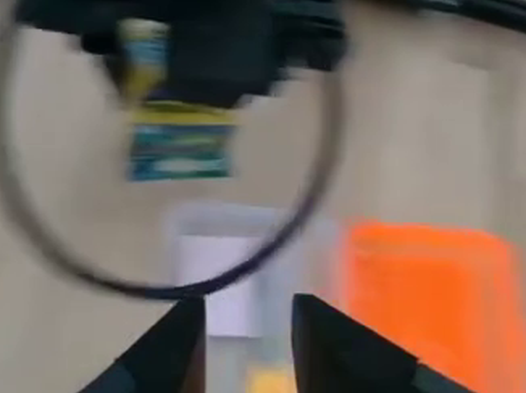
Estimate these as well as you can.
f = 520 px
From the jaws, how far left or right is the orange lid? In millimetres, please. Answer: 180 millimetres right
